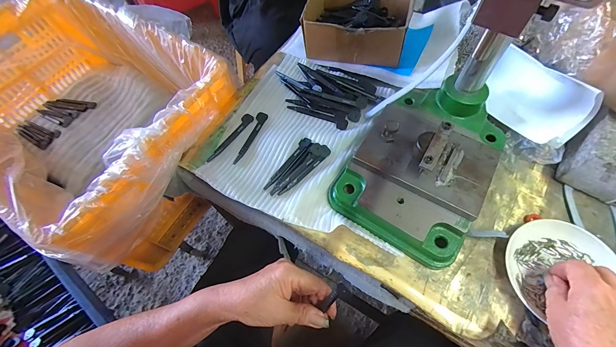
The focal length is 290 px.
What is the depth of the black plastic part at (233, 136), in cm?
42.4
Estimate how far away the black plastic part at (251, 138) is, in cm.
42.8
